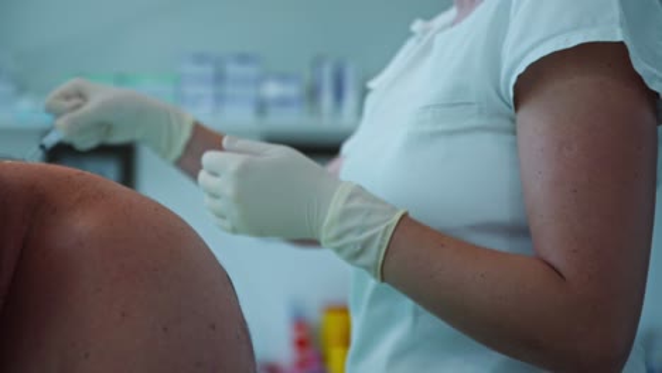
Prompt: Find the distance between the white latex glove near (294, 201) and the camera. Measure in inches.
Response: 36.1

